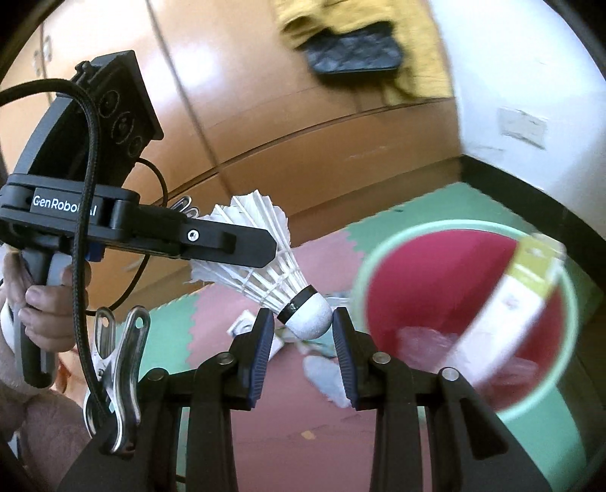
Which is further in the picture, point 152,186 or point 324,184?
point 324,184

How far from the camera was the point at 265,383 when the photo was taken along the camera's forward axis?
419 mm

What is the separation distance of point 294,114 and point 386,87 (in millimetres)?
254

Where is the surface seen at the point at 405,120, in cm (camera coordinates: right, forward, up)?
(29.7, 54.7, 38.9)

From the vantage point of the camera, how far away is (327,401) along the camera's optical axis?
14.02 inches

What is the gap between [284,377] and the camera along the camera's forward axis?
420 mm

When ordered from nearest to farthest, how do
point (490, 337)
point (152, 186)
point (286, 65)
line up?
point (490, 337)
point (286, 65)
point (152, 186)

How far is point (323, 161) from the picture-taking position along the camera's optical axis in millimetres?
578

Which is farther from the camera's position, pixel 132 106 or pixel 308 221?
pixel 308 221

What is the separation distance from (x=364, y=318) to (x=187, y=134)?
1.761 ft

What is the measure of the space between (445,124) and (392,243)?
0.650 m

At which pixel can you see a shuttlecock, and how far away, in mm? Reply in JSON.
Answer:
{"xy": [273, 276], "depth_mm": 134}

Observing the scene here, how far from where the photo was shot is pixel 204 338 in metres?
0.562

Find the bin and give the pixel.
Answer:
[568, 341]

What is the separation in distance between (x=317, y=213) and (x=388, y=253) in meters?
0.472

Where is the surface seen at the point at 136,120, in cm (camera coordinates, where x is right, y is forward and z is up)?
(-11.1, 10.7, 9.0)

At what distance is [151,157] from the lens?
1.478 feet

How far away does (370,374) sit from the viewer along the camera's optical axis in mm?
74

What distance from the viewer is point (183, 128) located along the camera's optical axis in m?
0.438
